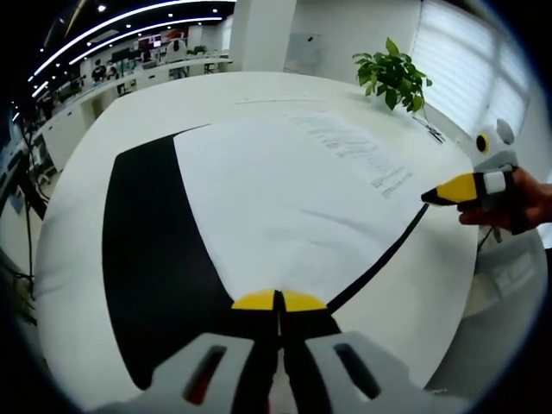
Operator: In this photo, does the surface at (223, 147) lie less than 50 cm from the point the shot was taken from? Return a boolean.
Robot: True
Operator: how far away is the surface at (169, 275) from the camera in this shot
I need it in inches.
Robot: It's about 5 in away.
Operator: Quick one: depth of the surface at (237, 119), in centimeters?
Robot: Roughly 30 cm from the viewpoint.
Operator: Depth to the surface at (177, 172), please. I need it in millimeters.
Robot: Around 194 mm.
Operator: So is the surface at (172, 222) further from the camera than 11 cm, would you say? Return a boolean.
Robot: True
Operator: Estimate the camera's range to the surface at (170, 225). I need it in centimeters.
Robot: It's about 15 cm away.
